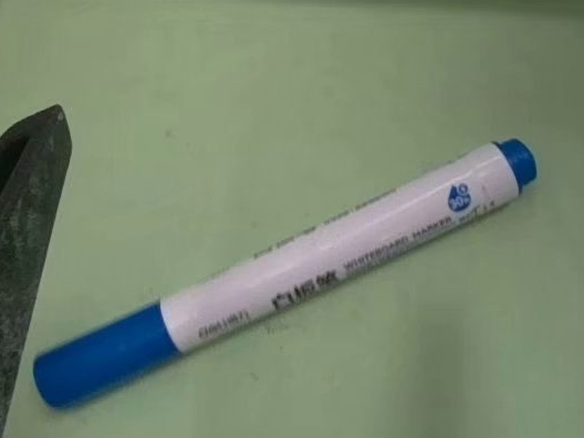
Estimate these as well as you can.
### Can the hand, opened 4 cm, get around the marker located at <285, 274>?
yes

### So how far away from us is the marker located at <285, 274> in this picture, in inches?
7 in

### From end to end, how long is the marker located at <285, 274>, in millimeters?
144 mm

